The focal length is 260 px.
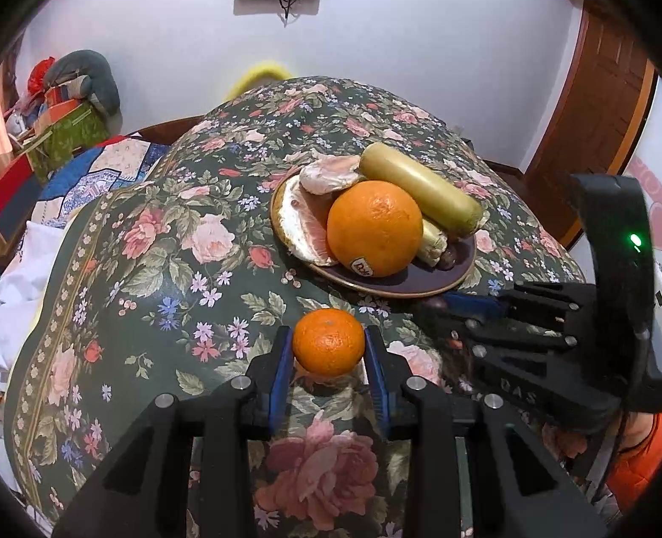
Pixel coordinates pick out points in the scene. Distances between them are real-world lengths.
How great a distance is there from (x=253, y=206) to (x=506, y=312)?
8.82 inches

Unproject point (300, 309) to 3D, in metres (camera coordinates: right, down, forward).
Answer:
(-0.020, 0.027, 0.173)

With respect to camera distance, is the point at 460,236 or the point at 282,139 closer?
the point at 460,236

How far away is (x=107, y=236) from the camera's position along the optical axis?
0.647 feet

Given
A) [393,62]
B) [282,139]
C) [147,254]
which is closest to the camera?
[147,254]

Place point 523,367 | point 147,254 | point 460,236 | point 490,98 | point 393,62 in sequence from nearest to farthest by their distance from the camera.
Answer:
1. point 523,367
2. point 147,254
3. point 460,236
4. point 393,62
5. point 490,98

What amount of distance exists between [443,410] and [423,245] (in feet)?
0.498

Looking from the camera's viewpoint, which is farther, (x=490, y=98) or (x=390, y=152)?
(x=490, y=98)

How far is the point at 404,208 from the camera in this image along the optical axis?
0.156 m

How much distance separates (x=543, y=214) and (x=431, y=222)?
2.187 metres

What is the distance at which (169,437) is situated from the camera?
0.047 m

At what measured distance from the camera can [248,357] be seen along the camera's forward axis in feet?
0.464

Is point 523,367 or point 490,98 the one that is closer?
point 523,367

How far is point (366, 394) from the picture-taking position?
0.136 metres

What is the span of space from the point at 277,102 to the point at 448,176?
0.377m

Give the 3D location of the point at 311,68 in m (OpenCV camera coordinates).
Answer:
(-0.102, -1.057, 1.078)

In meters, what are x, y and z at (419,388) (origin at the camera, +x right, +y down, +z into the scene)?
(0.028, 0.037, 0.073)

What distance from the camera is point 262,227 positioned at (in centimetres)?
20.9

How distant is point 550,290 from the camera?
0.443 ft

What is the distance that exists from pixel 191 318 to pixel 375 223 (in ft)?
0.431

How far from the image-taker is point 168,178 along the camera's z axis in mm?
234

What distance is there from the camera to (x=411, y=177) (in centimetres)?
19.0

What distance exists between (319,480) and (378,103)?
64.0cm
